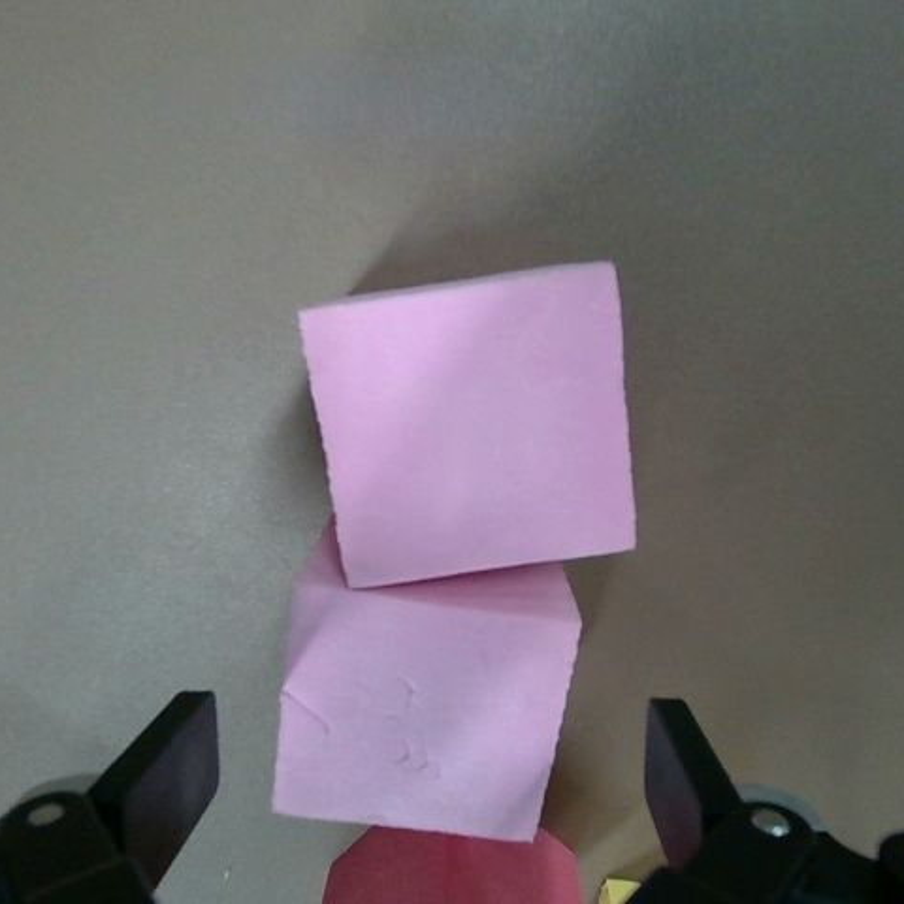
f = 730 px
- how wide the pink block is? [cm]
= 6.3
